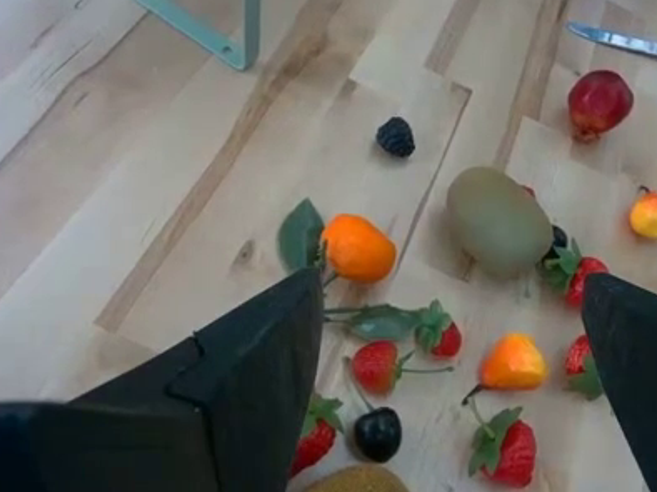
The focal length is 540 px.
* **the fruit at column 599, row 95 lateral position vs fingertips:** 13.3 cm to the right
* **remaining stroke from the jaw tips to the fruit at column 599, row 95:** 30.9 cm
